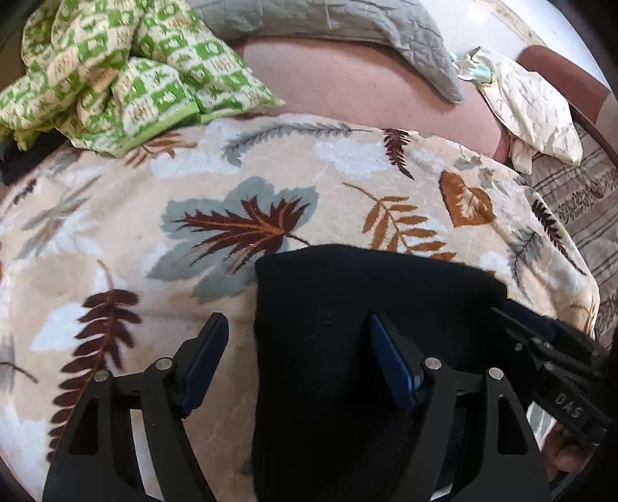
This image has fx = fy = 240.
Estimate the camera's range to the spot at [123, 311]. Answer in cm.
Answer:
About 13.8 cm.
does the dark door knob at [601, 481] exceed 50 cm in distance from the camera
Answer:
Not in frame.
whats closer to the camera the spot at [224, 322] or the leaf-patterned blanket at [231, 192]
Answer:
The spot at [224, 322].
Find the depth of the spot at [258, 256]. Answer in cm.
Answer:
About 18.5 cm.
